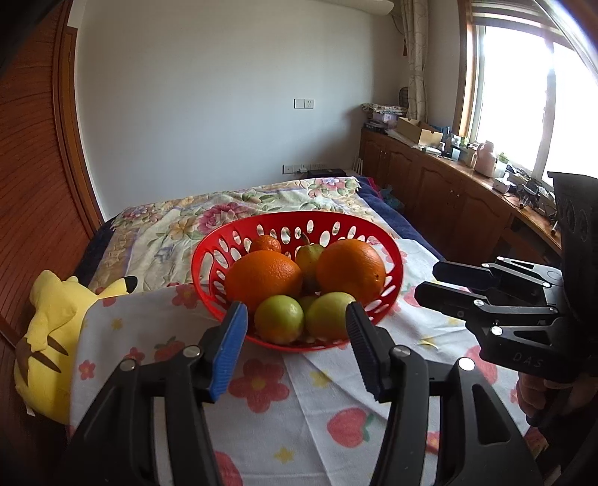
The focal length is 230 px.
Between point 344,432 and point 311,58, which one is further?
point 311,58

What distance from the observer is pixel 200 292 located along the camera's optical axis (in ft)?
0.693

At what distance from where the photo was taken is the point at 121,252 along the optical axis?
0.737 m

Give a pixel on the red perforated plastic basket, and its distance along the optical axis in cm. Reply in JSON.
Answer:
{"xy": [209, 261], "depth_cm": 29.8}

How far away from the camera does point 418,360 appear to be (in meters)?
0.068

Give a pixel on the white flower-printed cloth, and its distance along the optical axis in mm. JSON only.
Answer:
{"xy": [299, 411], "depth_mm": 207}

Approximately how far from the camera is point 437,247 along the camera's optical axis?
139.4cm

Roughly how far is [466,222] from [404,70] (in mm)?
1661

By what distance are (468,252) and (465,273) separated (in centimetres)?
134.6

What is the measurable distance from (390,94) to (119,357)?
2.541 meters

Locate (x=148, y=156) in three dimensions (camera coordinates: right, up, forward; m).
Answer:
(-1.237, 0.757, 1.507)

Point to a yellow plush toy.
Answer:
[49,336]

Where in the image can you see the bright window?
(523, 111)

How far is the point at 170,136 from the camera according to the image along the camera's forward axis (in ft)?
4.870

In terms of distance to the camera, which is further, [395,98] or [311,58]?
[395,98]

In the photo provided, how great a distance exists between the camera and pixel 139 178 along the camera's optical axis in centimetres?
158.1

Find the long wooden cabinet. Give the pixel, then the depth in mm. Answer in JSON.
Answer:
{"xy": [448, 194], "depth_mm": 1211}

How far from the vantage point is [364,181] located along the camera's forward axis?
135.7 centimetres

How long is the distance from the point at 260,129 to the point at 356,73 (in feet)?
3.344

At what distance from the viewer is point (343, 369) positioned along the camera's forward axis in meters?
0.249

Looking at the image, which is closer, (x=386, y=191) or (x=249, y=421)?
(x=249, y=421)

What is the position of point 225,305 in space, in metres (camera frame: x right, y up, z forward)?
(-0.084, -0.068, 0.253)

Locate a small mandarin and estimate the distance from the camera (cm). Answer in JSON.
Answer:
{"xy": [265, 243], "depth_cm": 32.8}
